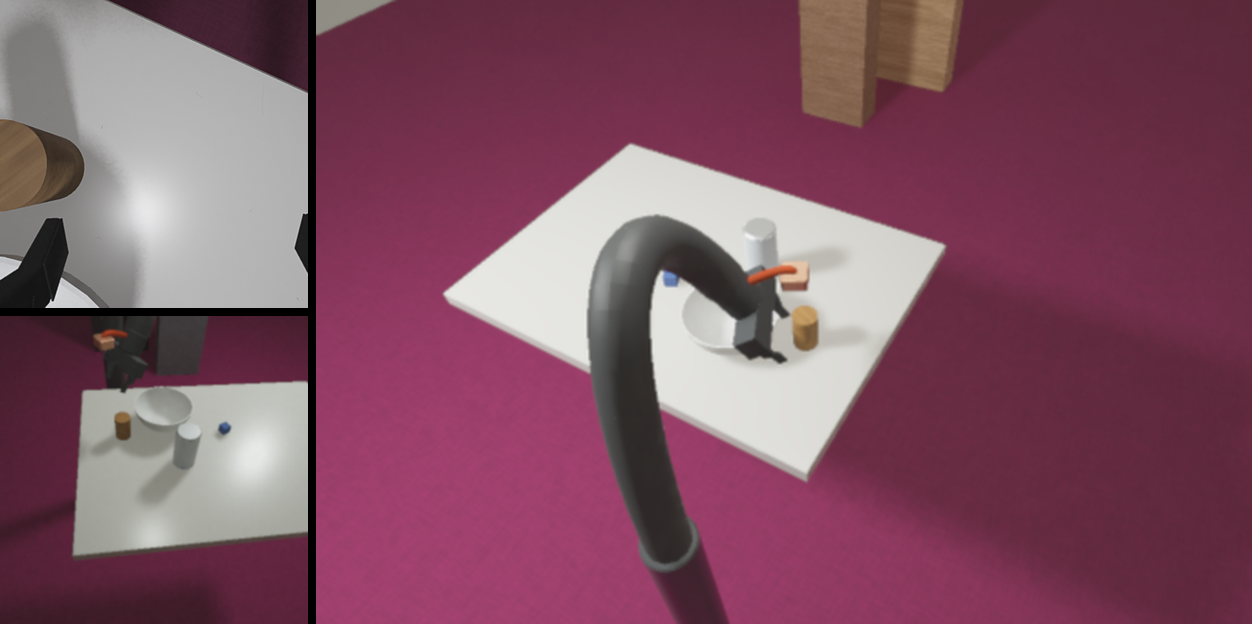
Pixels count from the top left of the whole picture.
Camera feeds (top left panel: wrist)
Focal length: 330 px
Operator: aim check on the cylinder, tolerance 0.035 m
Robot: no
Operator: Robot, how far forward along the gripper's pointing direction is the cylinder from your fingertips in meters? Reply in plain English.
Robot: Still 0.054 m.
